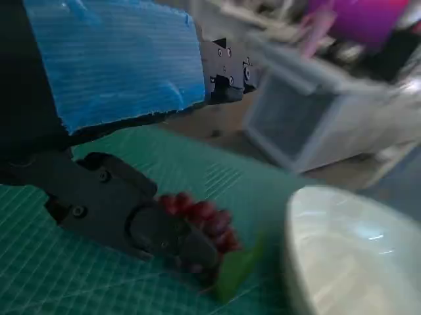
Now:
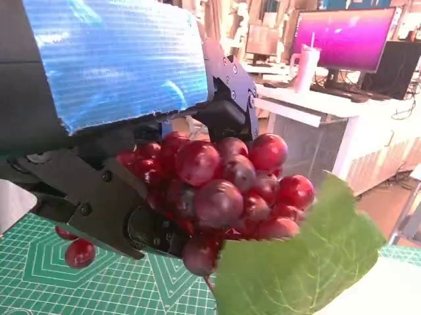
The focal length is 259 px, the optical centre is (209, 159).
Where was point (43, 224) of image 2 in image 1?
hidden
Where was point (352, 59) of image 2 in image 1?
[363, 33]
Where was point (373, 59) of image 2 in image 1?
[380, 39]
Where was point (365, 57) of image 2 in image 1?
[373, 35]
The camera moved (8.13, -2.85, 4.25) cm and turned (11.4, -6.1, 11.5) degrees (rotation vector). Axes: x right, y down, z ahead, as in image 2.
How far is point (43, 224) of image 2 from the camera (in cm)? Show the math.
In image 1: hidden, so can't triangulate
Depth: about 34.5 cm
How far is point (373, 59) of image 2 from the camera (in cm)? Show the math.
In image 1: (380, 39)
Lens distortion: small
With the camera's turn undone = (380, 39) rotated by (-11.4, 6.1, -11.5) degrees = (383, 58)
Disparity in x = 383 - 373 = 10 px
Pixels from centre = 383 - 209 = 174 px
Depth = (focal length * move right - pixels from centre * move ahead) / disparity = (259 * 8.13 - 174 * 4.25) / 10 = (2105.67 - 739.5) / 10 = 1366.17 / 10 = 136.6 cm
